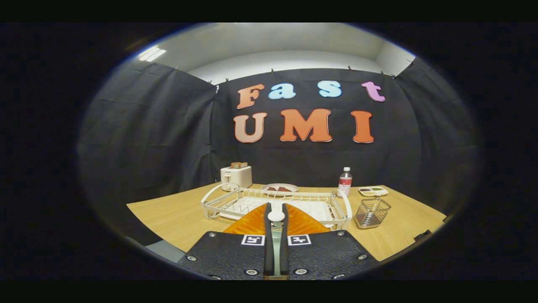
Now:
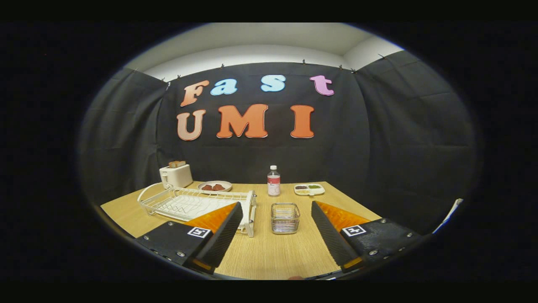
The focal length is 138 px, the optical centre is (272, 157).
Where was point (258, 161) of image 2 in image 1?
[321, 164]
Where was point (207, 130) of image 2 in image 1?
[269, 133]
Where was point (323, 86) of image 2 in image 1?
[375, 93]
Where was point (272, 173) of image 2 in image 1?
[346, 175]
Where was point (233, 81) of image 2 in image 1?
[290, 86]
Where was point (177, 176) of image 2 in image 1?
[241, 176]
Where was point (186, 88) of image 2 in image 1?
[240, 91]
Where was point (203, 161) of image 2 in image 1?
[262, 163]
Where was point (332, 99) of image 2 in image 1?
[384, 105]
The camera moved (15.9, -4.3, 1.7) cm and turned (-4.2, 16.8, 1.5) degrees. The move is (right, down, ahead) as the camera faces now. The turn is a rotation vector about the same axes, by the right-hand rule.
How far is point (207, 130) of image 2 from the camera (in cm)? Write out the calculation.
In image 1: (269, 133)
Lens distortion: too large to triangulate
Depth by eye ≈ 90.2 cm
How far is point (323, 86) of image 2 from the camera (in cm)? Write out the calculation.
In image 1: (375, 93)
Lens distortion: too large to triangulate
Depth by eye ≈ 86.7 cm
